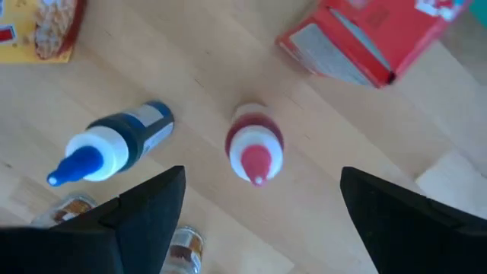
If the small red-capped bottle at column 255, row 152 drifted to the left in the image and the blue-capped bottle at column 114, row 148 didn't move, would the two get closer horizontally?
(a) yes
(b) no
a

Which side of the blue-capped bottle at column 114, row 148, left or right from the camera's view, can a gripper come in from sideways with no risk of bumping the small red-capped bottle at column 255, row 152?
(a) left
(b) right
a

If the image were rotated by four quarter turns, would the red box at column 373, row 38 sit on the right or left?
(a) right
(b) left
a

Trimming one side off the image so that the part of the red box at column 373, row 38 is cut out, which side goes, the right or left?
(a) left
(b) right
b

